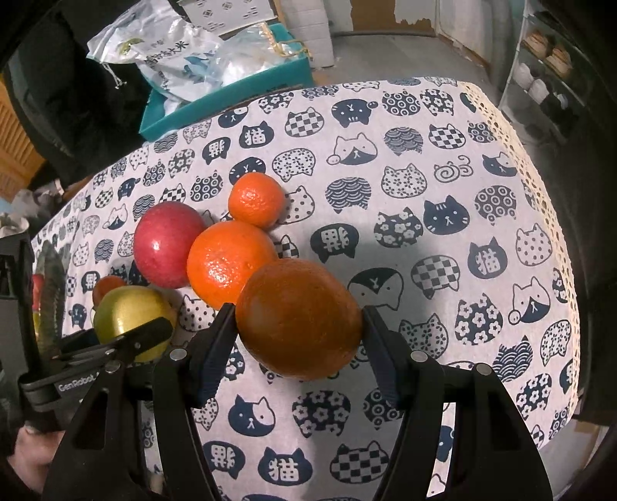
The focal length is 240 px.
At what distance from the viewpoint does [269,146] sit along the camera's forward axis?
0.23 meters

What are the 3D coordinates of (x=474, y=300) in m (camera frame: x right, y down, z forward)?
(0.132, 0.038, 0.139)

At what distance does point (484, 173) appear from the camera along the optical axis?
15.9 cm

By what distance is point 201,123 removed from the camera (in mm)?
247

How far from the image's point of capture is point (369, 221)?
7.44 inches

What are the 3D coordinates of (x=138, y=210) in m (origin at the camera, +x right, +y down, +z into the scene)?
(-0.202, -0.050, 0.250)

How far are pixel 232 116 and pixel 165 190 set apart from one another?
119 mm

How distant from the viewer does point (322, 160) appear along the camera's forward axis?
21.6cm

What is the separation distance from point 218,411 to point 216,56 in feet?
1.76

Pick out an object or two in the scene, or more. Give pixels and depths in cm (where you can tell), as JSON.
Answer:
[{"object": "clear bowl", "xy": [52, 293]}, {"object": "green apple", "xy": [131, 316], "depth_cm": 14.6}, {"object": "teal tray", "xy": [227, 96], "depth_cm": 34.1}, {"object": "bright orange", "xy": [229, 262], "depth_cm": 14.6}]

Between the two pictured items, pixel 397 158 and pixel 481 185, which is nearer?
pixel 481 185

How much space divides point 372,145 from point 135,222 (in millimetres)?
285

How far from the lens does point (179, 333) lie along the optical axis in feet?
0.63

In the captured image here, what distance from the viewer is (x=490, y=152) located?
0.16 metres

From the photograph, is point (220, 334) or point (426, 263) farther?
point (426, 263)

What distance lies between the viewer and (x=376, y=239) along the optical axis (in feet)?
0.60

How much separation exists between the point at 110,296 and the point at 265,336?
0.506 ft

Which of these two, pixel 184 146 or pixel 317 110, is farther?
pixel 184 146
